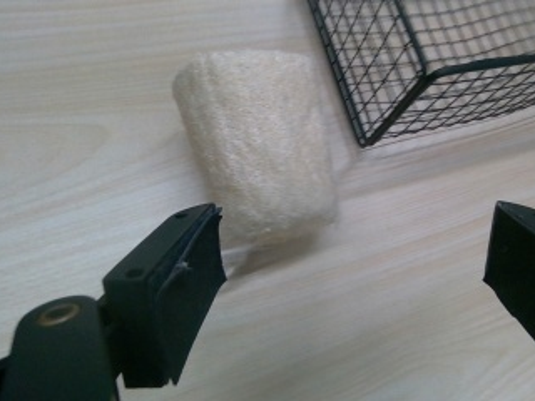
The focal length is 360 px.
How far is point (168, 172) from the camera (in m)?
0.189
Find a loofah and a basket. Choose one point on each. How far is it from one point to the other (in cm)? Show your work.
Loofah: pixel (244, 91), depth ≈ 14.2 cm
Basket: pixel (448, 54), depth ≈ 26.1 cm
Difference across the image ≈ 13.8 cm
Depth difference = 26.1 - 14.2 = 11.9 cm
Straight-line distance = sqrt(difference across the image^2 + depth difference^2) = sqrt(13.8^2 + 11.9^2) = 18.2 cm
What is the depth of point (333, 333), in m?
0.188
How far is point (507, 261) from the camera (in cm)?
9.0
